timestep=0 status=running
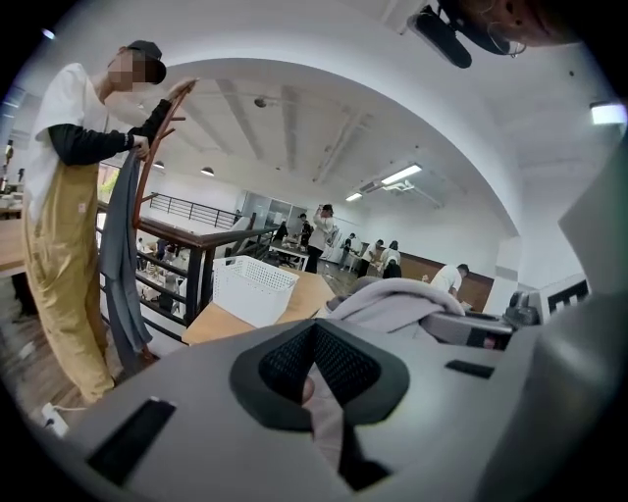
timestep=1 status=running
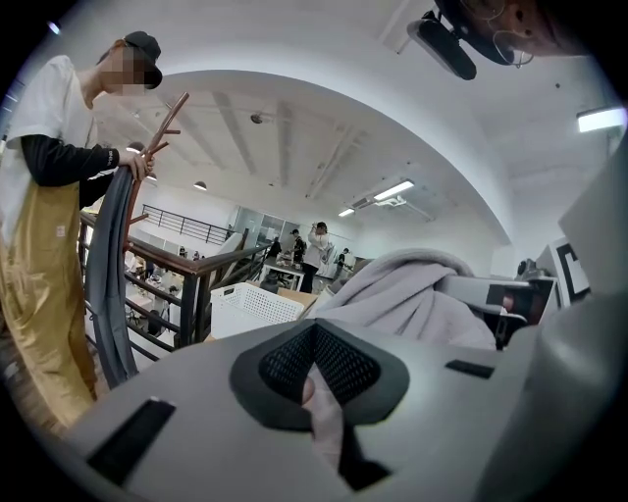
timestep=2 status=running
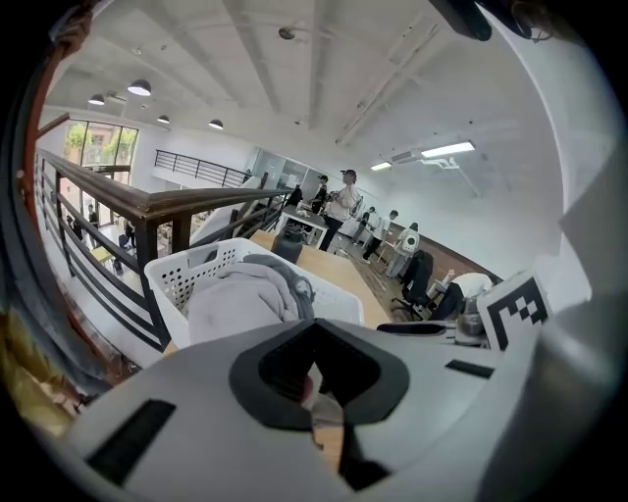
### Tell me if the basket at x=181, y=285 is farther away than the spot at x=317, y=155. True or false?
false

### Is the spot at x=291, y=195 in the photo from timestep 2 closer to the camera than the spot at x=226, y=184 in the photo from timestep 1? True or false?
true

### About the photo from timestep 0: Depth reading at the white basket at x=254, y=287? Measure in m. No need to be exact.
0.6

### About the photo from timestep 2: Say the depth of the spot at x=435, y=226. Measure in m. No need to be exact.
3.2

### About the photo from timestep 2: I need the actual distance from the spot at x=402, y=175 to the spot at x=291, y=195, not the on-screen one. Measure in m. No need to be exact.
4.3

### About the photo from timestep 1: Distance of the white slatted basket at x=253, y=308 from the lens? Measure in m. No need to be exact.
0.7

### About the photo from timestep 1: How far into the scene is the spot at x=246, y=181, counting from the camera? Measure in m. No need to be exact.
5.6

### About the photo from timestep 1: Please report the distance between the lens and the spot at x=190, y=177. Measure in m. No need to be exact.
4.8

